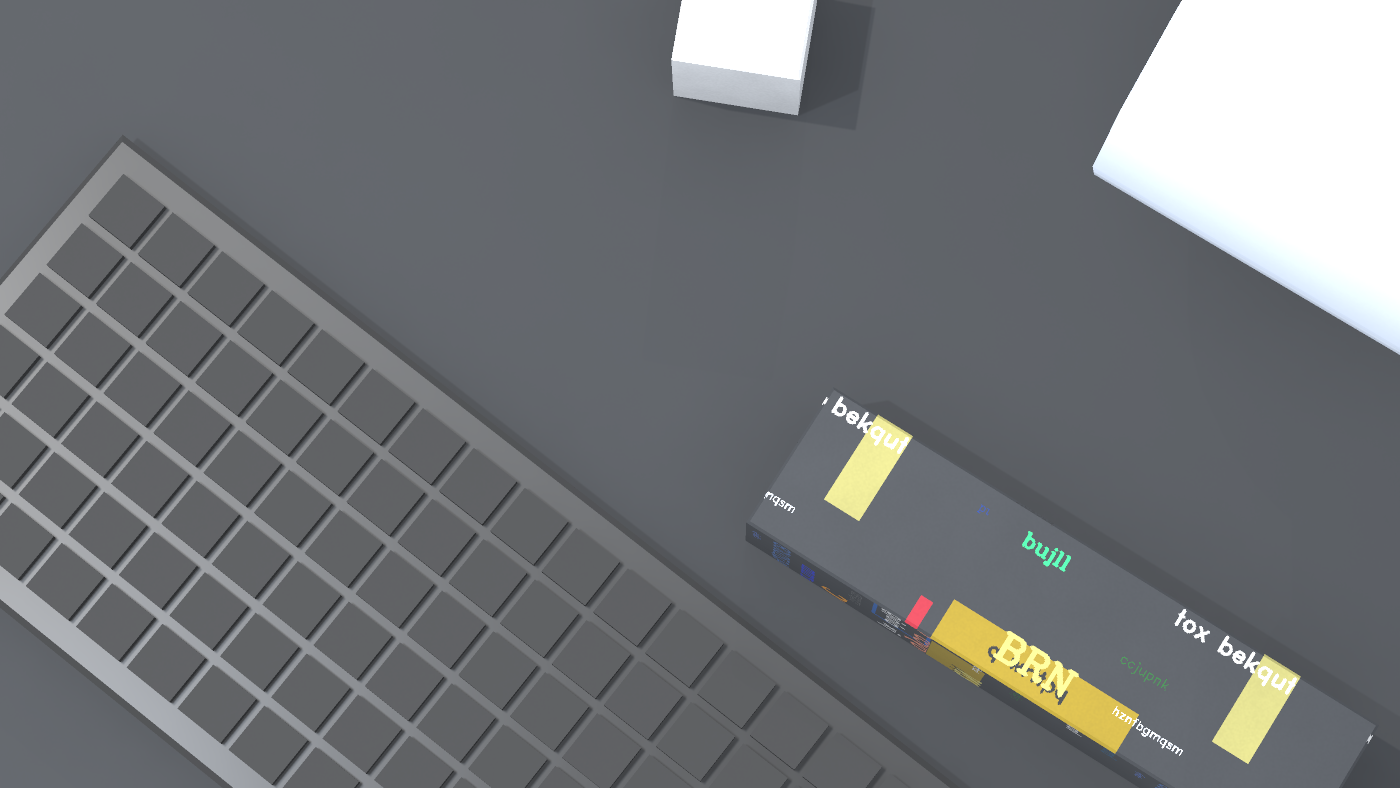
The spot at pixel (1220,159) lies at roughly 59 cm from the camera.
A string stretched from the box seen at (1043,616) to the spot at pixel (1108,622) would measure 2 cm.
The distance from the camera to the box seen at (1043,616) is 91 cm.
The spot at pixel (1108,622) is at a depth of 91 cm.
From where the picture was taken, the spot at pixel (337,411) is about 95 cm away.
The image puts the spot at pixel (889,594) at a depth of 91 cm.
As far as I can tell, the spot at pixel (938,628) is 91 cm from the camera.
